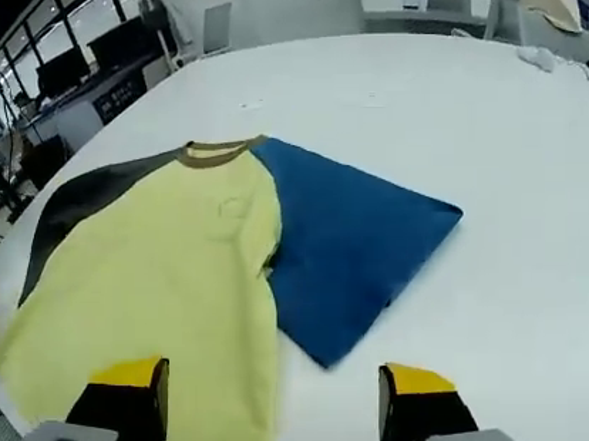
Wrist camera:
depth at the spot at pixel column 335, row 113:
43.4 centimeters.
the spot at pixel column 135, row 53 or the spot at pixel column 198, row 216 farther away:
The spot at pixel column 135, row 53.
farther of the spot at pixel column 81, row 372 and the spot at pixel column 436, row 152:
The spot at pixel column 436, row 152.
